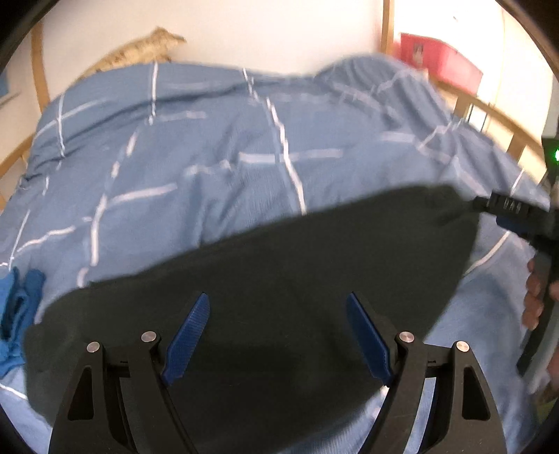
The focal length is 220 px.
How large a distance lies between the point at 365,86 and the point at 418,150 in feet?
1.397

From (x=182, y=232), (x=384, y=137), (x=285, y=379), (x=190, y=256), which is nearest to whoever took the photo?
(x=285, y=379)

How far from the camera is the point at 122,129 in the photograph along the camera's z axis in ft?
1.357

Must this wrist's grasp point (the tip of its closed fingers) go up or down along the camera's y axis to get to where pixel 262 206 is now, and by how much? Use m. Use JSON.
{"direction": "up", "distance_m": 0.071}

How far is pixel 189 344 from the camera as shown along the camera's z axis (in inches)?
3.14

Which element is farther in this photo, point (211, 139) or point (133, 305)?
point (211, 139)

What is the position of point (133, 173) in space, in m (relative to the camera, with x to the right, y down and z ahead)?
(-0.236, -0.106, 0.285)

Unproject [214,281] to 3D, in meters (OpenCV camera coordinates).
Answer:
(-0.049, 0.034, 0.161)

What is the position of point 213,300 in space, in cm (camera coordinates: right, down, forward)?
(-4.8, 4.7, 15.2)

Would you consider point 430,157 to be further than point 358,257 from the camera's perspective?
Yes

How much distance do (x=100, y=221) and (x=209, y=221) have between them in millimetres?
175

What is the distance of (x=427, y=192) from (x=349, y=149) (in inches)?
5.91

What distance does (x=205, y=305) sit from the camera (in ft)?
0.347

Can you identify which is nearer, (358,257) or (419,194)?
(358,257)

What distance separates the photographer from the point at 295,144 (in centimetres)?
34.0

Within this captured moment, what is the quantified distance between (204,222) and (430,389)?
0.280 metres

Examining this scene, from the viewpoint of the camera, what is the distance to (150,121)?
0.426m

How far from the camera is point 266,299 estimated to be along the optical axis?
0.153 meters

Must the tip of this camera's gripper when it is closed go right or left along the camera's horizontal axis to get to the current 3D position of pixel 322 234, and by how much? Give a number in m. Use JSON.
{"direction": "right", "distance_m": 0.042}

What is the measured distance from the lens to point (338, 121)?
400 mm

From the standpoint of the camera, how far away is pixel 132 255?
0.672 ft

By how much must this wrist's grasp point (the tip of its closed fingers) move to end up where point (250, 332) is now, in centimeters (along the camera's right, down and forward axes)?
(-1.8, 3.0, 0.7)

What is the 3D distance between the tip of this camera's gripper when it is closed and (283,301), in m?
0.026

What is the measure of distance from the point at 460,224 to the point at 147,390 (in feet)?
1.038

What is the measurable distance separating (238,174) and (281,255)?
6.13 inches

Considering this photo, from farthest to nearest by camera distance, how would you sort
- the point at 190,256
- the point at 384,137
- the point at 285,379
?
the point at 384,137 > the point at 190,256 > the point at 285,379

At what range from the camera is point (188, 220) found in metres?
0.233
